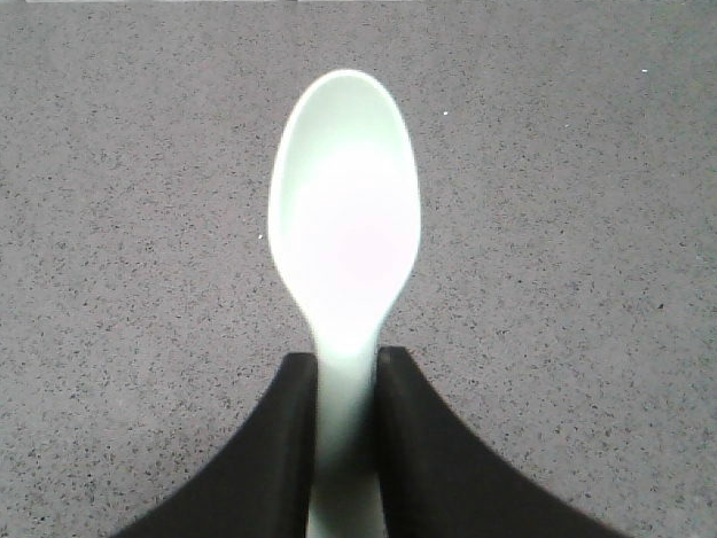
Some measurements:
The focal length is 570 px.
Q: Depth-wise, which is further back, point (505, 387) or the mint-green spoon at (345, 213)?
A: point (505, 387)
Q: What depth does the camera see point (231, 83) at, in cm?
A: 51.7 centimetres
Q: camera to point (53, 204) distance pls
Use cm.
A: 42.9 centimetres
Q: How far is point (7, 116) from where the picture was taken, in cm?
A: 47.2 centimetres
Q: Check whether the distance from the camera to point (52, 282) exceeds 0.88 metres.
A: nope
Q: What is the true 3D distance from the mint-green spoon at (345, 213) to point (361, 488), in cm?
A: 5.7 centimetres
